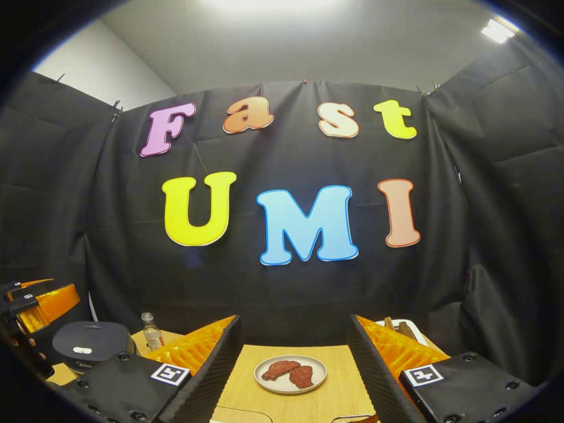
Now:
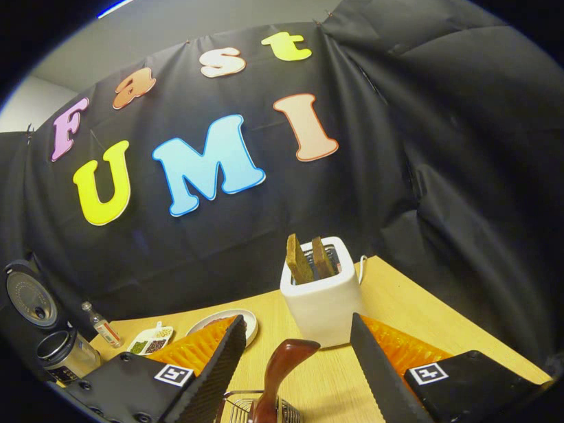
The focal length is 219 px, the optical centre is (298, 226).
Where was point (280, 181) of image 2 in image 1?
[366, 258]
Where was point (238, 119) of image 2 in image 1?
[347, 191]
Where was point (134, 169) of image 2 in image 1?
[235, 205]
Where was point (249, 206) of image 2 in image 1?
[335, 274]
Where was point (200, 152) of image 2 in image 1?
[305, 213]
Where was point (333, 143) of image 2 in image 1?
[417, 235]
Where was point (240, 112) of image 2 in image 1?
[349, 183]
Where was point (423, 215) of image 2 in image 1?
[465, 306]
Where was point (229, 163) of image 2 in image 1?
[330, 233]
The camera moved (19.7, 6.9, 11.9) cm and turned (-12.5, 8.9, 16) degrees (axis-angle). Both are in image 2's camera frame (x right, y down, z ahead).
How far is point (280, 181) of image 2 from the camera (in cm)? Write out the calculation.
Same point in image 1: (366, 258)
Lens distortion: too large to triangulate
Depth by eye ≈ 71.3 cm
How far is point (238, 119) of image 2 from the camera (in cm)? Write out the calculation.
Same point in image 1: (347, 191)
Lens distortion: too large to triangulate
Depth by eye ≈ 66.1 cm
